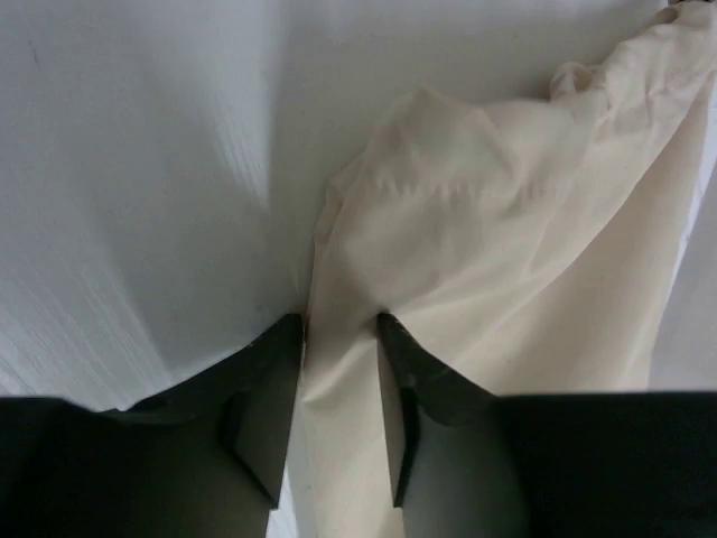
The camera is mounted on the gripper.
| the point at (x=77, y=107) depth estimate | 9.4 centimetres |
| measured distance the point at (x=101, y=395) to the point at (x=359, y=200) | 9.5 centimetres |
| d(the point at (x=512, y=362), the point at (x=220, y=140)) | 17.9 centimetres |
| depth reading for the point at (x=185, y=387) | 8.4 centimetres |
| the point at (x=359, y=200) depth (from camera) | 13.9 centimetres |
